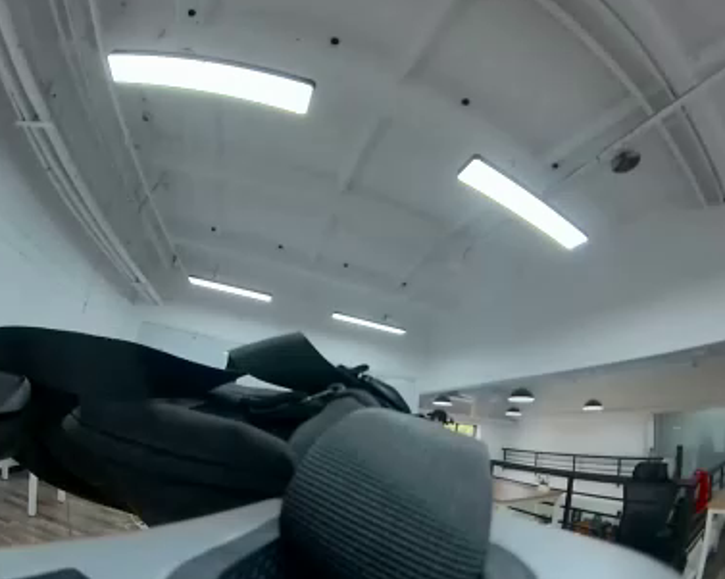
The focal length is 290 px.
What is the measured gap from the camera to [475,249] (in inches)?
152.10

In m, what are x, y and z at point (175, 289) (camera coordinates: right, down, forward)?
(-3.401, -0.106, 4.813)

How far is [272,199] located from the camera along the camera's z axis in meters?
3.559

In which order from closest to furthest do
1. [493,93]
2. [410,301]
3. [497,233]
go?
[493,93] < [497,233] < [410,301]

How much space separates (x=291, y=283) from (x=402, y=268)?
7.034 feet

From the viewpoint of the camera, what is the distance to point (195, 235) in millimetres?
4319

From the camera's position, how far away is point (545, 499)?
215.1 cm

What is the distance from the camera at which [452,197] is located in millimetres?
3131

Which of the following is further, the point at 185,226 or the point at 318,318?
the point at 318,318

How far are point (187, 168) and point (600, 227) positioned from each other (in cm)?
484.0

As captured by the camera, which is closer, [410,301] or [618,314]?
[618,314]

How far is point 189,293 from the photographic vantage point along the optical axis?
4.881 m

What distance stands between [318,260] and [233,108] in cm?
267.0

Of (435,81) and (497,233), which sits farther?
(497,233)

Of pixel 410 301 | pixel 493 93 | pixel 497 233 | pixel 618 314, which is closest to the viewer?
pixel 493 93

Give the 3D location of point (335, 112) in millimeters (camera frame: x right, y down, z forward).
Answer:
(-231, -1567, 2441)

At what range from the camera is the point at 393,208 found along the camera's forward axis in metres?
3.462

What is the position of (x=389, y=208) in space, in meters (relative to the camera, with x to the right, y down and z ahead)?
(0.317, -0.968, 3.470)

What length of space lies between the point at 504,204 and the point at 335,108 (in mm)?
1626

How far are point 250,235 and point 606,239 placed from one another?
4.777 metres

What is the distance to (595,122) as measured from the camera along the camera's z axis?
191.5 centimetres

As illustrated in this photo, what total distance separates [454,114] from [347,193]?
4.836 ft

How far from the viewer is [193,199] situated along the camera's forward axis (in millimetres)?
3619
